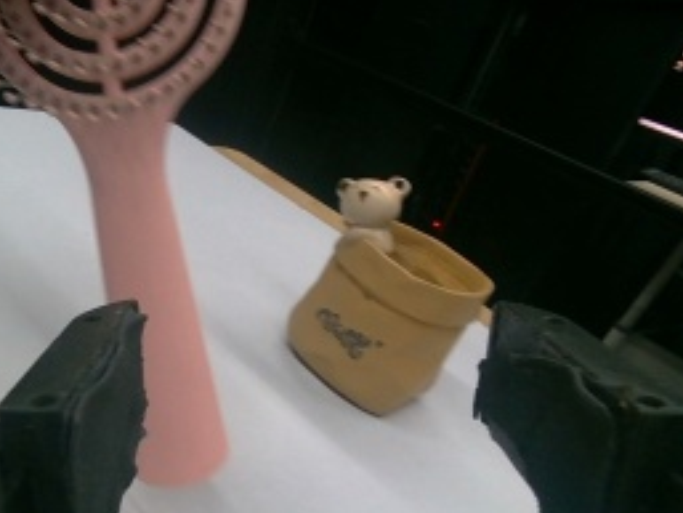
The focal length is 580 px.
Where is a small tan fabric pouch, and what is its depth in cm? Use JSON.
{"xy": [389, 307], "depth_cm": 26.8}
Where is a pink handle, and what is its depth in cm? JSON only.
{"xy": [182, 455], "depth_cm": 18.6}
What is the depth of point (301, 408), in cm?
27.8
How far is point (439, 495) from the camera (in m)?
0.258
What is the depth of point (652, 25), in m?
1.326
